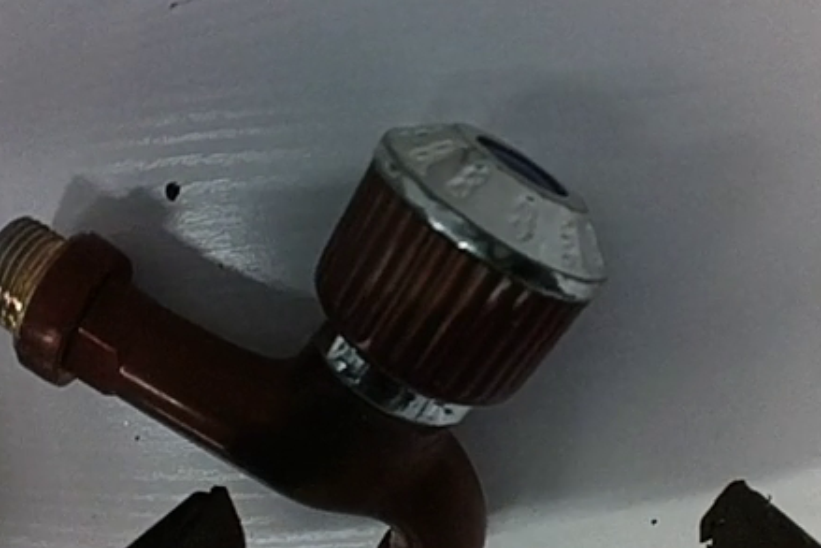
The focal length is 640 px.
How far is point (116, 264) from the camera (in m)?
0.100
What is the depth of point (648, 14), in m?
0.116
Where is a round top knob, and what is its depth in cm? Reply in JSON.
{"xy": [462, 262], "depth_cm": 8.1}
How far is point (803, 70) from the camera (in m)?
0.121
